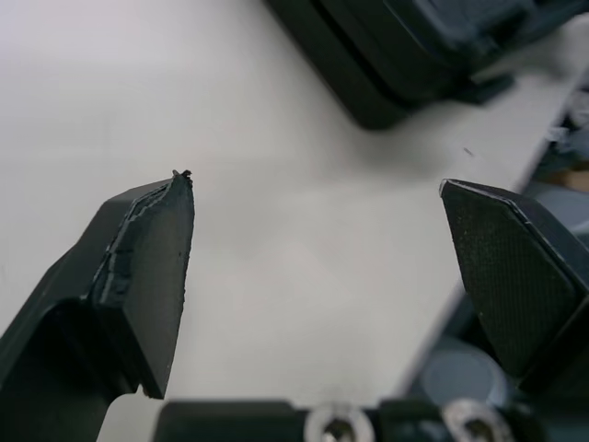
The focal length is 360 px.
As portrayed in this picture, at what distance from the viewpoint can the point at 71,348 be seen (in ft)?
0.184

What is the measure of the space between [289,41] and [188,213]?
15.7 centimetres

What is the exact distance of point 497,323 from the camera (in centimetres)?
7.5

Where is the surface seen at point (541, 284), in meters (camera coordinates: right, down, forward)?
(0.043, 0.011, 0.061)

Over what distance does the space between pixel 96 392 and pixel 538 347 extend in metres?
0.078

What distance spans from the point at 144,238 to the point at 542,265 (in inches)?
2.72

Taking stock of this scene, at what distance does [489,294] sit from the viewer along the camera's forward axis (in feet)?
0.253

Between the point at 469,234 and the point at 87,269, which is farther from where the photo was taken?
the point at 469,234

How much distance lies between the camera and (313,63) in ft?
0.694

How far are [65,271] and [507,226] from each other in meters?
0.079

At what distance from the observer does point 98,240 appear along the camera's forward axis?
0.202ft

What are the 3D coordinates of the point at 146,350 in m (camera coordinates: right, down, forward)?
(-0.025, 0.023, 0.062)

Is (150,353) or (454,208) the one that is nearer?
(150,353)

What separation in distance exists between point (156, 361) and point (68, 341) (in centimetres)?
1.6

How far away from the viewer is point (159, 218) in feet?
0.232

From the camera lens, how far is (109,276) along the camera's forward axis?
0.057 metres

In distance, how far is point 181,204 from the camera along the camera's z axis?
89 millimetres

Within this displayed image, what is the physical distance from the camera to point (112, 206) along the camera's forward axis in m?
0.070

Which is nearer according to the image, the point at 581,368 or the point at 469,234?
the point at 581,368

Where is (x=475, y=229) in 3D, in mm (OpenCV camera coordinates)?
(41, 2, 82)
